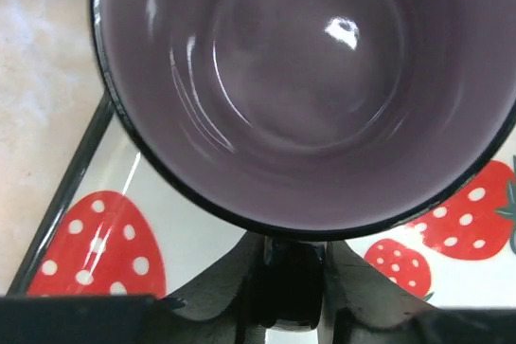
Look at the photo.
From the viewpoint of this photo, the mauve-brown cup is thirteen centimetres away.
The lateral move that lines the hand up with the mauve-brown cup is one centimetre to the right.
